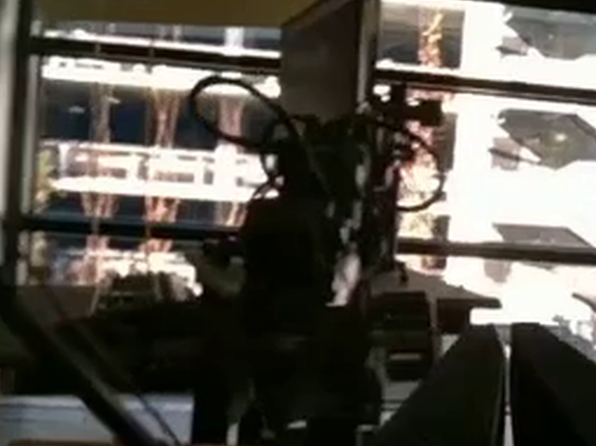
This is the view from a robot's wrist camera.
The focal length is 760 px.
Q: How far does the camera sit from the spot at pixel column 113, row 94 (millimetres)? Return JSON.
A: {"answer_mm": 3489}
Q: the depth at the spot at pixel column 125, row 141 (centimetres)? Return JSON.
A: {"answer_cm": 350}
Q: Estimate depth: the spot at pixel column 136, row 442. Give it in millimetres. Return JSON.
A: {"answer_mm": 748}
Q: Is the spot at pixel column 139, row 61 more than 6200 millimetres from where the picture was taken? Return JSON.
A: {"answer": false}
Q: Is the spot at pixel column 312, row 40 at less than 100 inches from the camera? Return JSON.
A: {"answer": true}
